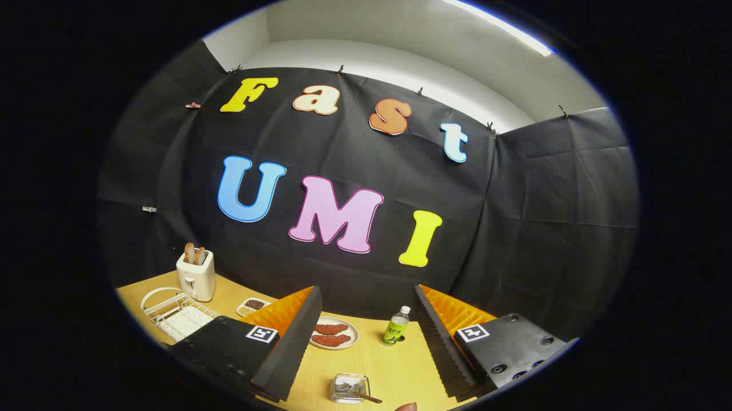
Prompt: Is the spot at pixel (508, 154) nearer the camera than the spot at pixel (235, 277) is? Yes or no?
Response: No

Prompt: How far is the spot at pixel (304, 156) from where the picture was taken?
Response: Approximately 74.1 cm

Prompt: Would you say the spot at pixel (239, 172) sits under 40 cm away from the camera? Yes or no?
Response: No

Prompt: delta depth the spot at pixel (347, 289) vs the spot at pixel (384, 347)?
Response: Approximately 29.2 cm

